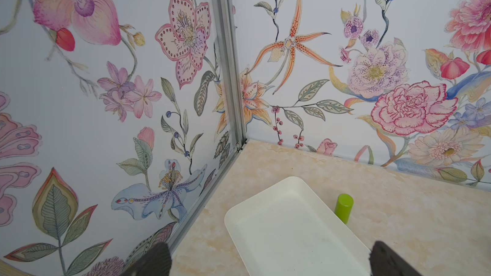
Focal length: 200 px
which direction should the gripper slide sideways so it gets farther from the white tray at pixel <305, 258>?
Left.
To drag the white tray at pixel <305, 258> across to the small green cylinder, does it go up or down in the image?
Up.
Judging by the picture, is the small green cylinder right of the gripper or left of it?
Right.
